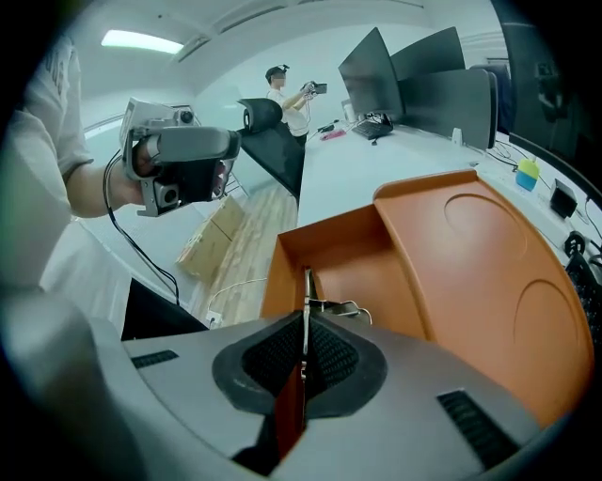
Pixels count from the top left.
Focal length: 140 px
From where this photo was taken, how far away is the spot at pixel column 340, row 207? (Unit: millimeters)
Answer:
290 mm.
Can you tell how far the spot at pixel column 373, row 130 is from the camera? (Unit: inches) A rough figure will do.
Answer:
22 in.
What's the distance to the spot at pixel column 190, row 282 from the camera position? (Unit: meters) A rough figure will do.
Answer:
1.47 m.
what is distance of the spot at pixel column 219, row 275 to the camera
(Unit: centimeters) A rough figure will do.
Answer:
155 cm.
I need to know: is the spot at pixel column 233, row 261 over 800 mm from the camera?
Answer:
Yes.
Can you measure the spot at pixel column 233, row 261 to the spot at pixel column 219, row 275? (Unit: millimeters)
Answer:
244 mm.
